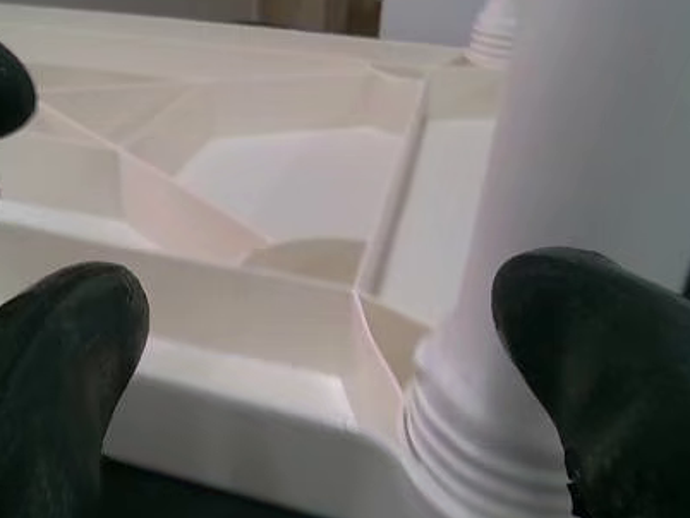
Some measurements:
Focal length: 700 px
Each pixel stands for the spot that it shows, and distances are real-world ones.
Operator: What's the spatial distance between point (x=651, y=91) and point (x=333, y=477)? Roughly is fine. Spell it out.
Robot: One hundred one millimetres
Operator: Which lies at a shorter distance from the camera: point (x=651, y=136) or point (x=38, y=499)?
Robot: Point (x=38, y=499)
Operator: Quick one: depth of point (x=426, y=513)? Roughly is fine. Spell it out.
Robot: One hundred forty-three millimetres
Operator: Depth estimate for point (x=124, y=311), please. Roughly is fine. Spell it out.
Robot: Ninety-one millimetres
Operator: Is distance camera to point (x=651, y=91) smaller than 40 millimetres?
Robot: No
Operator: How far is point (x=333, y=477) from me, looking through this camera? Roughly is fine. Spell it out.
Robot: One hundred fifty-eight millimetres
